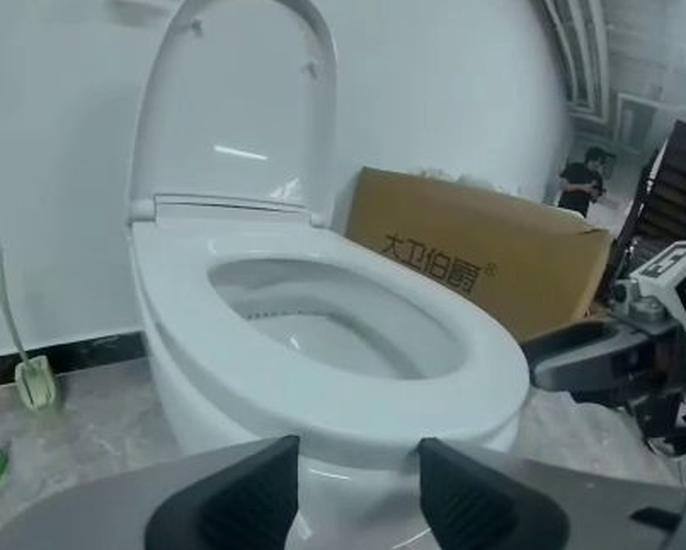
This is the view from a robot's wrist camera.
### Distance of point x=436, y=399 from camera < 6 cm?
no

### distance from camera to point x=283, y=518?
6.5 cm

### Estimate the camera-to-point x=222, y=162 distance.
44.7 cm

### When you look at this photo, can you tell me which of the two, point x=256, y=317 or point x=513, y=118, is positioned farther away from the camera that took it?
point x=513, y=118

